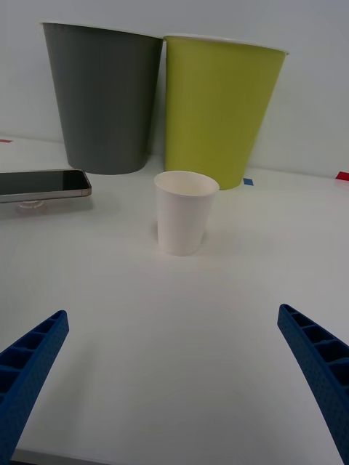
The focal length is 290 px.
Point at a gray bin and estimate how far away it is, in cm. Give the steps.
Pixel: (105, 94)
Endpoints: (56, 95), (152, 108)
Size in pixels = √((152 − 56)² + (108 − 95)²) = 97 px
Actual size ≈ 16.6 cm
Distance = focal length × actual size / size in pixels = 290 × 16.6 / 97 = 49.6 cm
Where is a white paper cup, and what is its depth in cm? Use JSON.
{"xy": [183, 205], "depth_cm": 29.0}
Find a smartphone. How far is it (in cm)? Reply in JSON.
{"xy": [18, 186], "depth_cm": 36.4}
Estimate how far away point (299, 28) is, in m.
0.51
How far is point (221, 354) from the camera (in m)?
0.23
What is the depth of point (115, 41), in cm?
40.8
